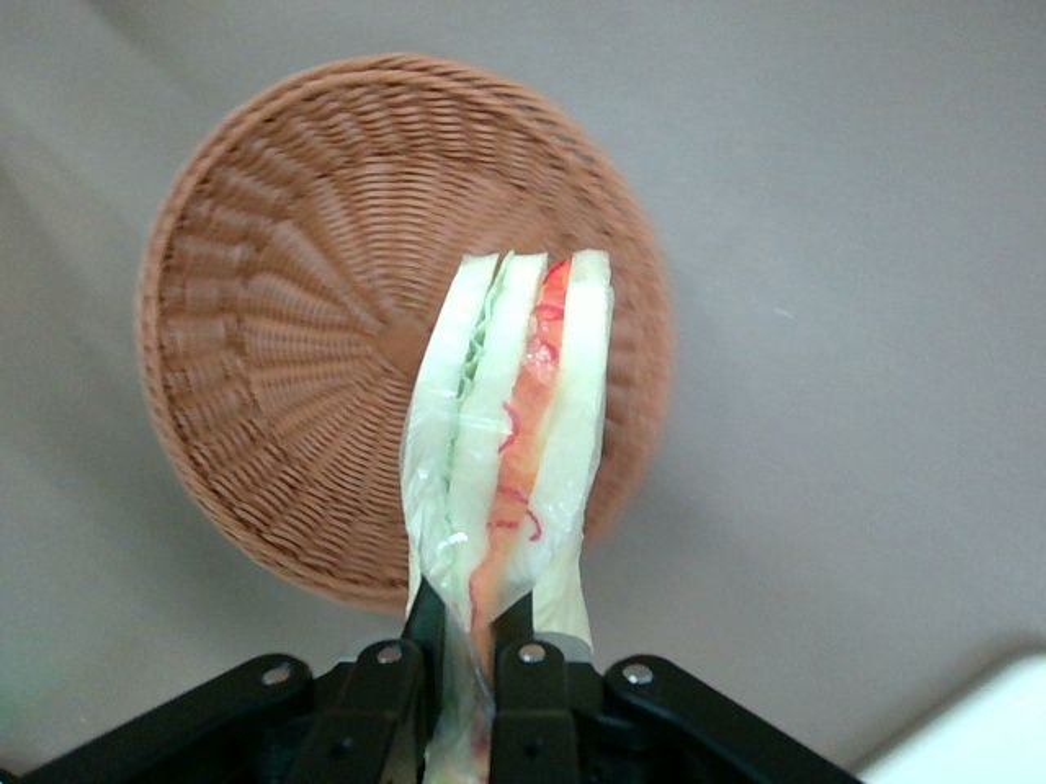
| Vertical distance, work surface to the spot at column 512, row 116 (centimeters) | 5.7 |
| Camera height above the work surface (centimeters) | 37.4 |
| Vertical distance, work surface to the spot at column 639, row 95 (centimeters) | 0.0 |
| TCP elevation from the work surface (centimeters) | 22.4 |
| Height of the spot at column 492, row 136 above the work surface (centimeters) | 3.4 |
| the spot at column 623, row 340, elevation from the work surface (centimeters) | 3.4 |
